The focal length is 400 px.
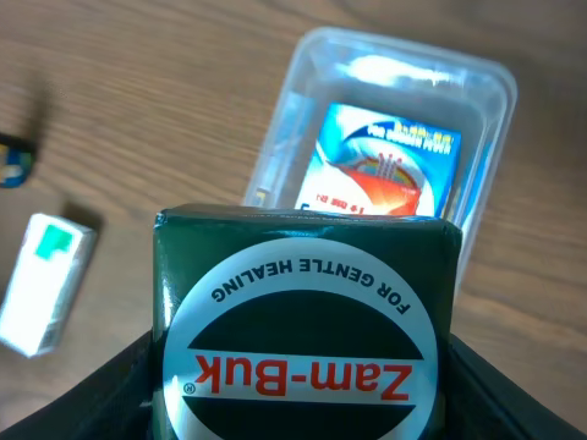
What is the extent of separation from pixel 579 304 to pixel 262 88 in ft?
1.009

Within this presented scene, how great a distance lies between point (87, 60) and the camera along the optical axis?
403 millimetres

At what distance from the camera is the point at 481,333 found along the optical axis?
29.9cm

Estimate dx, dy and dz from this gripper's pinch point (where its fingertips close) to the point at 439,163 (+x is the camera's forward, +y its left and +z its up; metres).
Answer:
(0.193, -0.105, 0.076)

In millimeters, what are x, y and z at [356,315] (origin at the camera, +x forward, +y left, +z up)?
(77, -12, -19)

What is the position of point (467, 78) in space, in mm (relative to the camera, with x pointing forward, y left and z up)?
(229, -102, 83)

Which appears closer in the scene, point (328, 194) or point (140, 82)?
point (328, 194)

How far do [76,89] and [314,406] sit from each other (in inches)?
16.91

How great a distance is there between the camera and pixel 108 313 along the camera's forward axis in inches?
14.66

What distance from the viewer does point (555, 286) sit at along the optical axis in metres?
0.290

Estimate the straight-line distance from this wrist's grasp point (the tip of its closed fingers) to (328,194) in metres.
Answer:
0.213

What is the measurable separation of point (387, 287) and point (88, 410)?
54 mm

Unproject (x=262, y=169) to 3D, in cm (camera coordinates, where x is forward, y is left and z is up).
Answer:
(33.3, 2.6, 4.2)

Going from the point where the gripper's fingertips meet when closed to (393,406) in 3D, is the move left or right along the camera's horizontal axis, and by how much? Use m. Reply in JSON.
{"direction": "right", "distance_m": 0.018}

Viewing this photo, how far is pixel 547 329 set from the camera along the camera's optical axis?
0.289 metres

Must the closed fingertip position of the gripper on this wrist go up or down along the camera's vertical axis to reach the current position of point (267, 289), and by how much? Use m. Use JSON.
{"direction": "up", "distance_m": 0.021}

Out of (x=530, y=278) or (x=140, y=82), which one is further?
(x=140, y=82)

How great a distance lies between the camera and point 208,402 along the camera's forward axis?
0.254 ft

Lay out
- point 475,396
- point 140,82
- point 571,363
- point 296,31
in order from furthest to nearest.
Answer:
point 140,82, point 296,31, point 571,363, point 475,396

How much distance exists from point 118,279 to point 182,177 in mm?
113

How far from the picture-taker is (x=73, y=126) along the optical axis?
15.73 inches

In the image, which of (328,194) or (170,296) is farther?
(328,194)

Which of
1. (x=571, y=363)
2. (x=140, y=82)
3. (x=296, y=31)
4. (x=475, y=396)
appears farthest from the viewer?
(x=140, y=82)

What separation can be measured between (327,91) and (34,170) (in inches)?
12.03

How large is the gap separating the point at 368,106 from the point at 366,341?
287 millimetres

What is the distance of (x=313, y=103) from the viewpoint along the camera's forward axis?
0.345 meters

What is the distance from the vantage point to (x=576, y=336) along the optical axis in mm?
284
